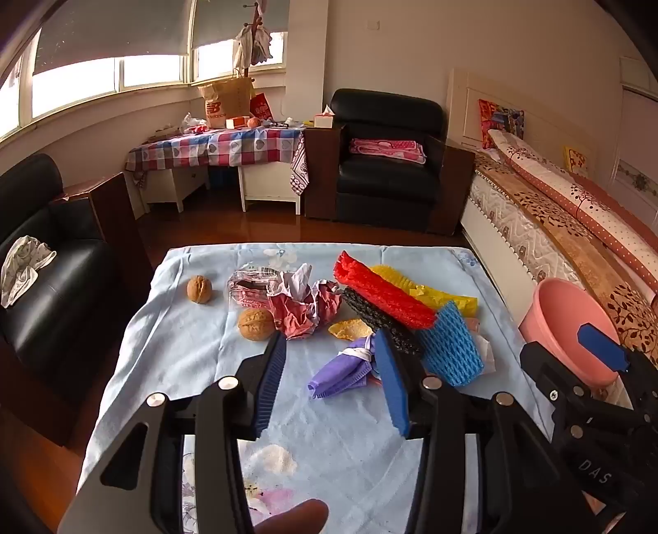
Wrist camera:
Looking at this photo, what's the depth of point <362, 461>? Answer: About 16.9 centimeters
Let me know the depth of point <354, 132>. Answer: About 149.8 centimeters
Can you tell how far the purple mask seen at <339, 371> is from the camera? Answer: About 21.0 centimeters
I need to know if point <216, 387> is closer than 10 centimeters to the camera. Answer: Yes
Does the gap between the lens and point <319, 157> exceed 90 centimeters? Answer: Yes
